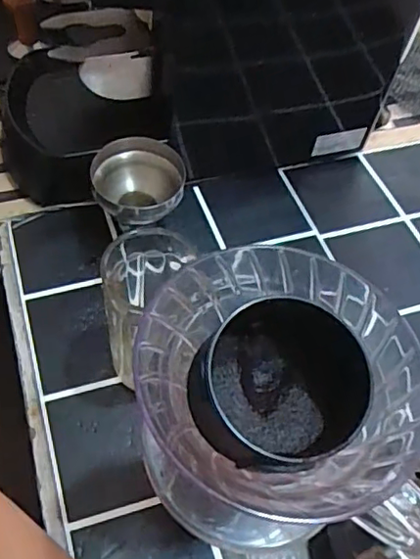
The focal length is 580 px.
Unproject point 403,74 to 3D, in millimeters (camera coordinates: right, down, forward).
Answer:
(239, -254, 727)

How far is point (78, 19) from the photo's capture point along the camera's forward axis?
53.3 cm

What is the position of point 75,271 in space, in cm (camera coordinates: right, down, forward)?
(-12.5, -0.7, 53.1)

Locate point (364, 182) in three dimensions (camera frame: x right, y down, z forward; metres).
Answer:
(0.164, -0.104, 0.632)

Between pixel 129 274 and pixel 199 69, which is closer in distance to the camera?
pixel 129 274

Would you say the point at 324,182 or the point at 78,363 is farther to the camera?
the point at 324,182

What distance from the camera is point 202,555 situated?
1.389 ft

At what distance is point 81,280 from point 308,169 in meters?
0.28

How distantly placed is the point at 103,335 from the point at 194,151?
11.22 inches

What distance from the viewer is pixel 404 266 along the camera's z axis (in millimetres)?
579

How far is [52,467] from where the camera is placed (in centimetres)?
44.6

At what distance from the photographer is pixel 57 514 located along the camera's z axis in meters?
0.43

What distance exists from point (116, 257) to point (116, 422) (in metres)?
0.14

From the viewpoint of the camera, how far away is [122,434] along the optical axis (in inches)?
18.06

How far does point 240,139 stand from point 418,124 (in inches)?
8.29

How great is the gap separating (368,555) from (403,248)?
30.3 centimetres

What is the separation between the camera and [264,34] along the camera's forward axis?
1.957 ft

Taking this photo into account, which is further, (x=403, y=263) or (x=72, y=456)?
(x=403, y=263)

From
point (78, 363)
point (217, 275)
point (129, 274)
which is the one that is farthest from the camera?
point (78, 363)

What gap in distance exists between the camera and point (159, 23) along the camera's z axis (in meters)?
0.52

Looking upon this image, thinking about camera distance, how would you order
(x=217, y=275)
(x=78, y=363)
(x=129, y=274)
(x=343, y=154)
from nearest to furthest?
(x=217, y=275) < (x=129, y=274) < (x=78, y=363) < (x=343, y=154)

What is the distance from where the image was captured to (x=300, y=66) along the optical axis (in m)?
0.65
